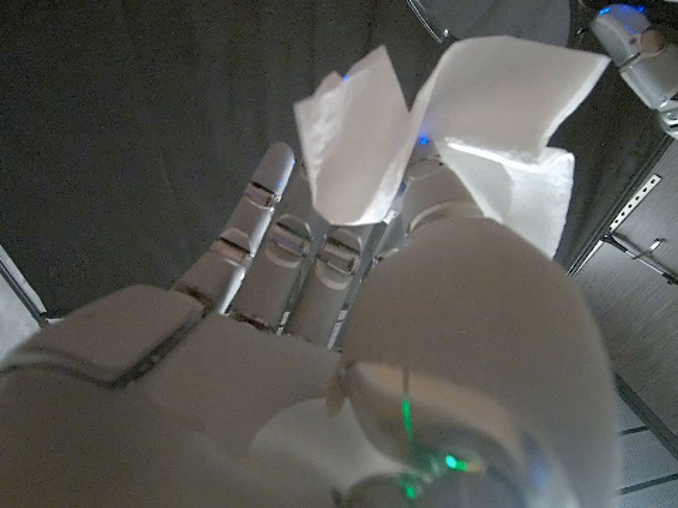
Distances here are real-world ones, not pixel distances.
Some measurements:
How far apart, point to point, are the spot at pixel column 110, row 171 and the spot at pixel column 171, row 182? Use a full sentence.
As the crow flies, the spot at pixel column 110, row 171 to the spot at pixel column 171, row 182 is 0.112 metres.
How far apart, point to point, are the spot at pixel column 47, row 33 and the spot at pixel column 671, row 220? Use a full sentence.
As the crow flies, the spot at pixel column 47, row 33 to the spot at pixel column 671, row 220 is 2.754 metres.
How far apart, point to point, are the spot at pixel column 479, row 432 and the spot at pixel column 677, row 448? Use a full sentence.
As the crow flies, the spot at pixel column 479, row 432 to the spot at pixel column 677, row 448 is 2.673 metres.
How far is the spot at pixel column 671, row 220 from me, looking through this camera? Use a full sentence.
From the look of it, the spot at pixel column 671, row 220 is 1.905 metres from the camera.
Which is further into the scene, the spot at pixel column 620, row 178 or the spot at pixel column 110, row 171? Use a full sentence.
Between the spot at pixel column 620, row 178 and the spot at pixel column 110, row 171, the greater distance from the camera belongs to the spot at pixel column 620, row 178.
